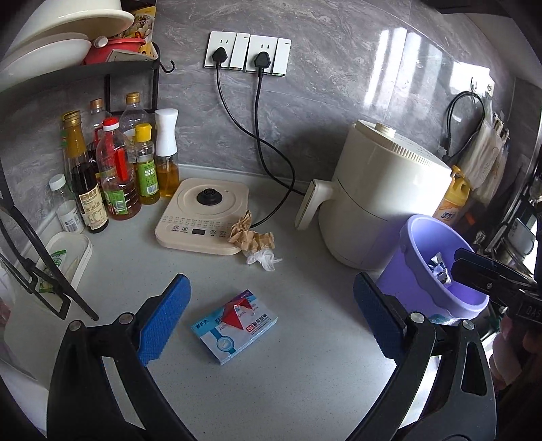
Prompt: Distance of the spot at (342,141) from the lens? I need it in centimeters.
Response: 46.4 cm

Prompt: Please tell me the depth of the spot at (240,347) as seen from the camera. I need it in centimeters.
Response: 22.5 cm

Prompt: Which sits closer to the camera, the spot at (356,126) or the spot at (292,228), in this frame?
Response: the spot at (356,126)

Prompt: What is the depth value of the spot at (449,212)? I need it in centimeters.
Response: 48.5 cm

Prompt: Out of the spot at (172,136) and the spot at (311,373), which one is the farther away?
Response: the spot at (172,136)

Prompt: How far would I have to move to get from the spot at (342,141) to the spot at (356,126) in a straight line? I need it in centimeters.
Response: 12.6 cm

